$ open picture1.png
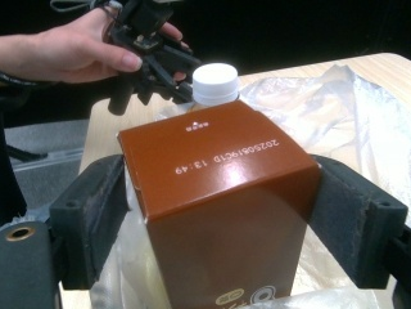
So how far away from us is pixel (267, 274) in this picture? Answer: Approximately 107 mm.
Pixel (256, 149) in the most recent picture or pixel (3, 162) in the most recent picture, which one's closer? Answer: Pixel (256, 149) in the most recent picture.
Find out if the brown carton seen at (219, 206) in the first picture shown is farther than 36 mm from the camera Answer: Yes.
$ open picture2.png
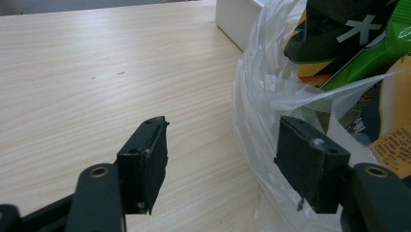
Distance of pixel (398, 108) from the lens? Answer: Approximately 108 mm.
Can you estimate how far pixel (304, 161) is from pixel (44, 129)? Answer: Approximately 224 mm.
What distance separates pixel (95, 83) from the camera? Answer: Approximately 248 mm.
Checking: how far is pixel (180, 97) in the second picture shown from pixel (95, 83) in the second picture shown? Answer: Approximately 102 mm.
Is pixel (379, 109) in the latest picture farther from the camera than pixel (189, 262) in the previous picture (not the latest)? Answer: Yes.
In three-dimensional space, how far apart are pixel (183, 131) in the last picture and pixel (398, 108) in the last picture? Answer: Approximately 164 mm.
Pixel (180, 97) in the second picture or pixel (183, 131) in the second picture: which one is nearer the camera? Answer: Pixel (183, 131) in the second picture.
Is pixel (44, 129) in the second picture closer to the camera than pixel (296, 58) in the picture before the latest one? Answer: Yes.
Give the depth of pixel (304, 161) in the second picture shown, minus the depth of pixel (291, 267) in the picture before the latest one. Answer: -36 mm.
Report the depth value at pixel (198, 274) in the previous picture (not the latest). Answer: Approximately 87 mm.
